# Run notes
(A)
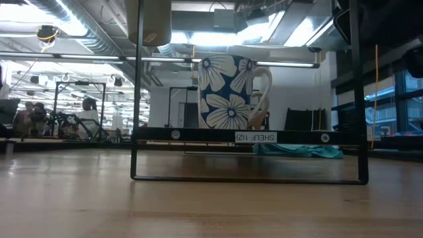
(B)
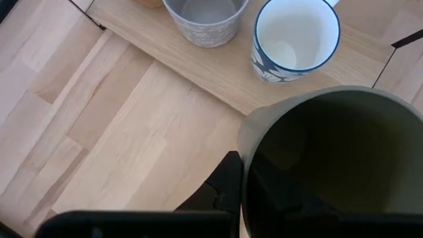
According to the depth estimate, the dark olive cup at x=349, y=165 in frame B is 14 cm from the camera.
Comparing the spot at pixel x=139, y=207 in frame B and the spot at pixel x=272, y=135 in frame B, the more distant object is the spot at pixel x=139, y=207 in frame B.
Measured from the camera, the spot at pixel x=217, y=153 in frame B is 39 cm away.
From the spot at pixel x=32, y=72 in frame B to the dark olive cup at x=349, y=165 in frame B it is 46 cm.
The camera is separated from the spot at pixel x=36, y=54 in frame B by 40 cm.
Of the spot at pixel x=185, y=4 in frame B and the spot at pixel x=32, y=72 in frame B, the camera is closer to the spot at pixel x=185, y=4 in frame B.
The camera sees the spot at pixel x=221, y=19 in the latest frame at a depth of 36 cm.
